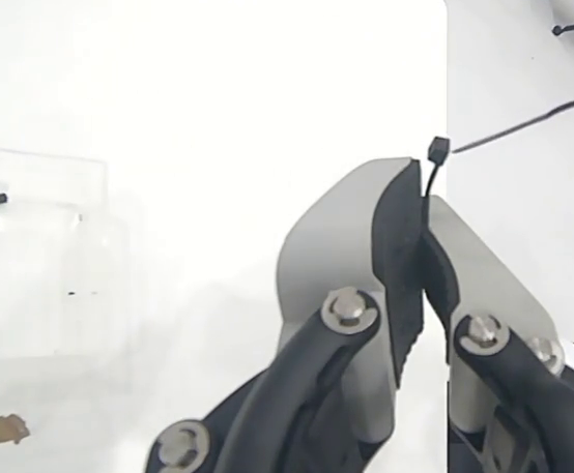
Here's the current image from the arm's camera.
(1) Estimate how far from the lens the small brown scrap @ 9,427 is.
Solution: 24.2 cm
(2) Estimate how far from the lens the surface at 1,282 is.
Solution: 26.2 cm
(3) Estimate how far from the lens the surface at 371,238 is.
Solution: 10.2 cm
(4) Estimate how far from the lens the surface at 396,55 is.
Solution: 49.6 cm
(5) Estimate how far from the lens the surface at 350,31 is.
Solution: 47.3 cm
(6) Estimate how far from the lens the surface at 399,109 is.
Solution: 46.3 cm
